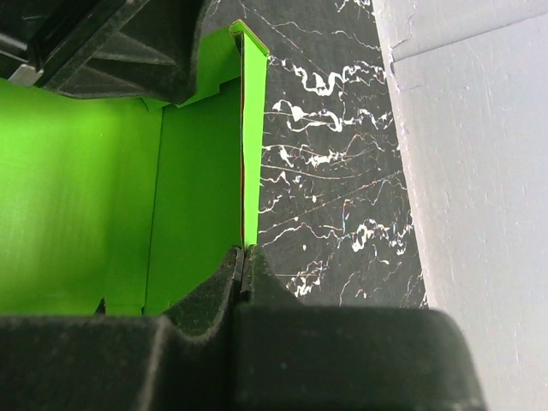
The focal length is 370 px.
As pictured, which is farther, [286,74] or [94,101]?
[286,74]

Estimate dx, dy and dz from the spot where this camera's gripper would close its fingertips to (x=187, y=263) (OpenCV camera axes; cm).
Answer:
(-3.0, 0.9, 3.1)

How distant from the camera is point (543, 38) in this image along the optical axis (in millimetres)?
448

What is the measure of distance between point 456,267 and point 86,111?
1.775 feet

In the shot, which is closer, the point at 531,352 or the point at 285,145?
the point at 285,145

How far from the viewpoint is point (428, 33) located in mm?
516

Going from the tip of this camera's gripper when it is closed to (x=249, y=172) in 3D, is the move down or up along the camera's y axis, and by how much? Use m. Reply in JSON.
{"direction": "up", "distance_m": 0.033}

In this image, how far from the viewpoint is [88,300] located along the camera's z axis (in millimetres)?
178

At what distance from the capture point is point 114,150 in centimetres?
19.7

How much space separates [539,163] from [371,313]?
1.814 feet

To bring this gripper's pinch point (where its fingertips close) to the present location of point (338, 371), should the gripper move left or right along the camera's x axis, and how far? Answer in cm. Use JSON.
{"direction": "right", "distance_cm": 1.7}

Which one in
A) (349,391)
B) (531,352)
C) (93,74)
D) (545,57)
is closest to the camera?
(349,391)

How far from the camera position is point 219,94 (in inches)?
7.32

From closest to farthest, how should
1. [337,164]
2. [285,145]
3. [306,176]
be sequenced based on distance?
[285,145], [306,176], [337,164]

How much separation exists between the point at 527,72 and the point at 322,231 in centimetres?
34.5

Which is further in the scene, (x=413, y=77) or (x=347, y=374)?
(x=413, y=77)

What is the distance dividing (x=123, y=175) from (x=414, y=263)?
461 millimetres

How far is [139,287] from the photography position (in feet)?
0.642

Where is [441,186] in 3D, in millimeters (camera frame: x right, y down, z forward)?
(244, -28, 546)

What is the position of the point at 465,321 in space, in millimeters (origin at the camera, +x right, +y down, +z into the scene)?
(291, 176, 566)

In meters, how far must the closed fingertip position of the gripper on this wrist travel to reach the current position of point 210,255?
0.028

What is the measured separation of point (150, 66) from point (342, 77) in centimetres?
30.5

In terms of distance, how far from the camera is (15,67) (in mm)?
105

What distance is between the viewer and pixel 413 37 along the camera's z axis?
20.76 inches

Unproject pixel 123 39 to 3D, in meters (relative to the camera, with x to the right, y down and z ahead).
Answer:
(-0.053, -0.058, 0.129)

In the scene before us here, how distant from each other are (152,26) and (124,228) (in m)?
0.105

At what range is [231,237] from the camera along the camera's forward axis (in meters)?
0.163
